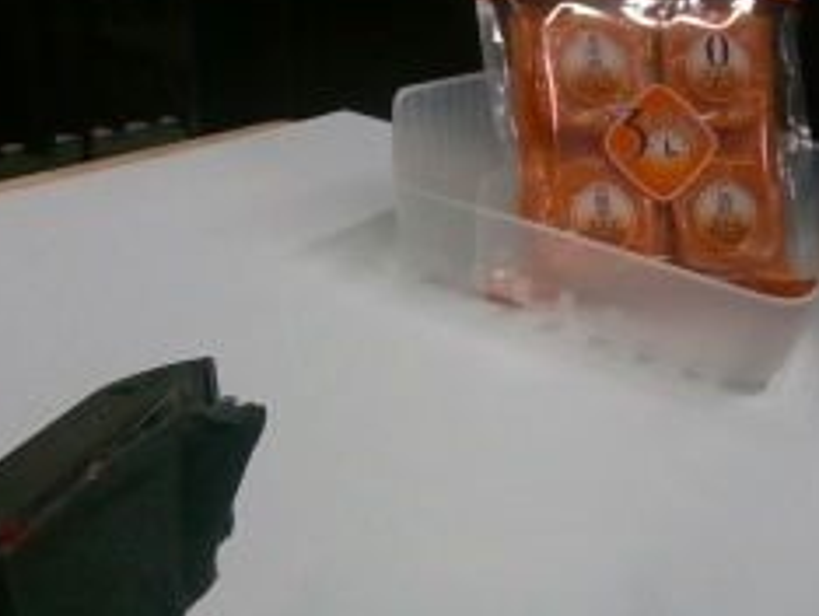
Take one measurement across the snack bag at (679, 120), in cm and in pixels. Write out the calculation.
Physical span ~ 15.4 cm
Edges: (506, 126), (804, 117)
Span in pixels = sqrt((804 - 506)**2 + (126 - 117)**2) = 298 px
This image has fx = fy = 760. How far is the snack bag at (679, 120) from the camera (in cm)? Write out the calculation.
Depth = focal length * physical span / span in pixels = 760 * 15.4 / 298 = 39.3 cm
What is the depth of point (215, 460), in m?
0.084
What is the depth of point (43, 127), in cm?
220.8
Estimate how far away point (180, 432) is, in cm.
7.9
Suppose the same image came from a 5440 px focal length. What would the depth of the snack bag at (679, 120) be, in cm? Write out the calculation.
Depth = focal length * physical span / span in pixels = 5440 * 15.4 / 298 = 281.1 cm
